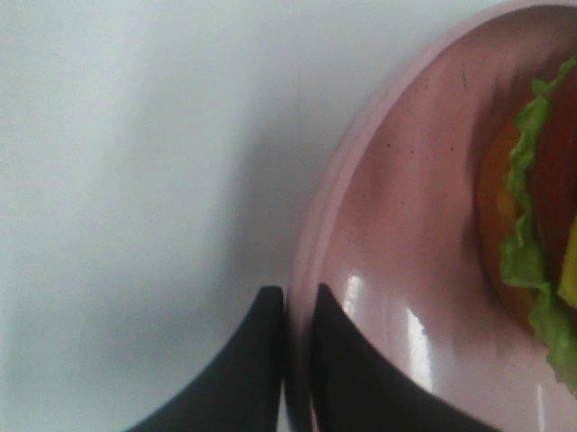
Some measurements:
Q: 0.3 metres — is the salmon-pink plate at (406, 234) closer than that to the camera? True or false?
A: True.
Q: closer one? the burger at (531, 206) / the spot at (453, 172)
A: The burger at (531, 206).
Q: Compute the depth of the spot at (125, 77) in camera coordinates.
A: 131 millimetres.
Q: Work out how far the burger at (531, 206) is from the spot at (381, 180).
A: 42 millimetres.
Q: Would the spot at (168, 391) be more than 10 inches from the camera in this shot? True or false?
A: False.
